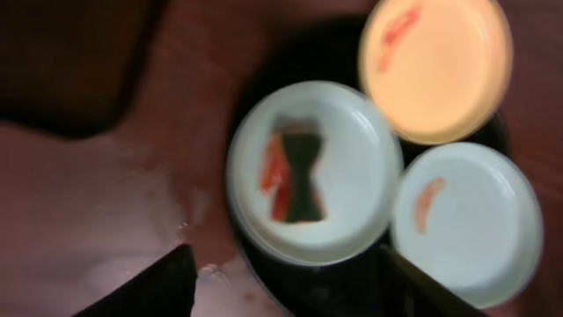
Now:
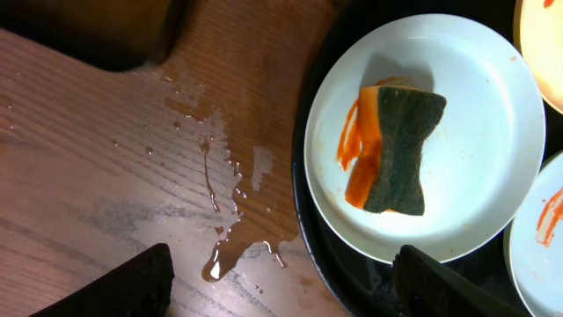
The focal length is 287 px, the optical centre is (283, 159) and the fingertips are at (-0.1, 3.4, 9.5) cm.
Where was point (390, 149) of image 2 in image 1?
[296, 176]
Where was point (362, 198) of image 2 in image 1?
[283, 214]
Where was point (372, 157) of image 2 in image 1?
[285, 183]
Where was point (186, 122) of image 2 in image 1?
[134, 177]
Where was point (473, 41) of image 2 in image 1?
[342, 98]
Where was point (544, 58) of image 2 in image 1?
[390, 103]
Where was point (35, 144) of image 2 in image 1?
out of view
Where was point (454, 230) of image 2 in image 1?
[355, 231]
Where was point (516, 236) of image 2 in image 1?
[400, 229]
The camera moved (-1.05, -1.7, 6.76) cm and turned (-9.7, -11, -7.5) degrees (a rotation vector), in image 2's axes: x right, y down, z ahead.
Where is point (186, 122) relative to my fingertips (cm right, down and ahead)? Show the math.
Match in image 1: (134, 177)
Lens distortion: small, but the parallax is too slight for a reliable depth
Depth by eye ≈ 21.1 cm
Right of the camera = (x − centre x) × depth / focal length = (186 − 283) × 21.1 / 287 = -7.1 cm
Down from the camera = (y − centre y) × depth / focal length = (122 − 159) × 21.1 / 287 = -2.7 cm
Offset = (right, down, depth) − fingertips = (-7.1, -2.7, 21.1) − (-0.1, 3.4, 9.5) = (-7.0, -6.1, 11.6) cm
Between the fingers? no
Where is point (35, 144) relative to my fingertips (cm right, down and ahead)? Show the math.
Match in image 1: out of view, so can't triangulate
Depth by eye ≈ 20.5 cm
Right of the camera ≈ -18.0 cm
Down from the camera ≈ -1.1 cm
Offset = (right, down, depth) − fingertips = (-18.0, -1.1, 20.5) − (-0.1, 3.4, 9.5) = (-17.9, -4.5, 11.0) cm
Between the fingers? no
